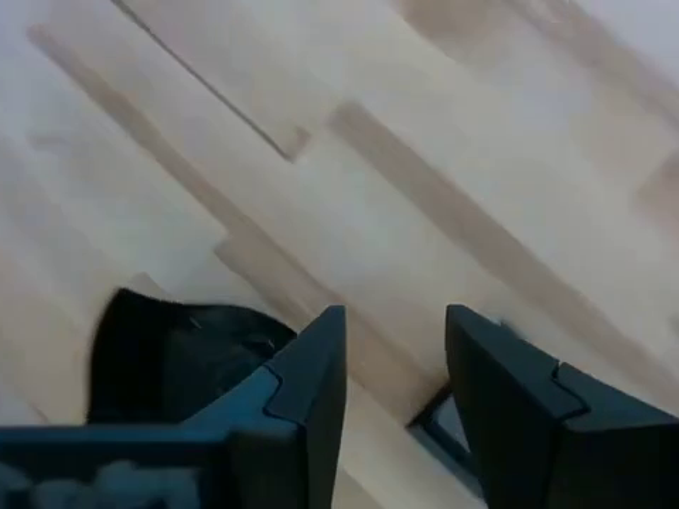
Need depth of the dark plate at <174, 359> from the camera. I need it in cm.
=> Close to 22.2 cm.
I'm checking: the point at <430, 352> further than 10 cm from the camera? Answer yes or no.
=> yes
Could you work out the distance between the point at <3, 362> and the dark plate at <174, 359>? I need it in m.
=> approx 0.094 m
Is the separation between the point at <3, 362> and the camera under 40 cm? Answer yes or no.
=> yes
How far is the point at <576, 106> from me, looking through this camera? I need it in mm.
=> The point at <576, 106> sits about 199 mm away.
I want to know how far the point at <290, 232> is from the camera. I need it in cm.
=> It's 21.8 cm away.
